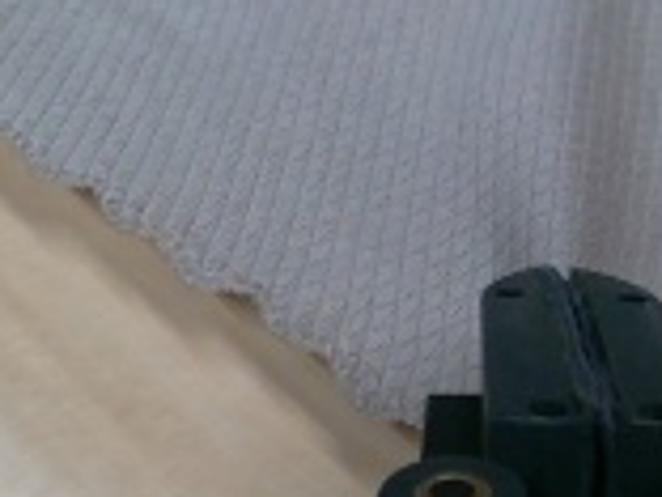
I need to know if pixel (316, 65) is closer than 6.4 centimetres to the camera. (Y/N) -> N
I need to know if pixel (6, 176) is closer than 7.3 centimetres to the camera. (Y/N) -> N
I need to know if pixel (137, 31) is closer than 7 centimetres to the camera. (Y/N) -> N
I need to know if pixel (367, 197) is closer than 24 centimetres to the camera. (Y/N) -> Y
I need to know if pixel (528, 227) is closer than 20 centimetres to the camera. (Y/N) -> Y
I need to know if pixel (95, 350) is closer than 20 centimetres to the camera. (Y/N) -> Y
How far into the scene is pixel (392, 397), counting from the camera? -> about 10.5 centimetres
Between pixel (137, 31) and pixel (392, 397), how far is it? -> about 7.5 centimetres
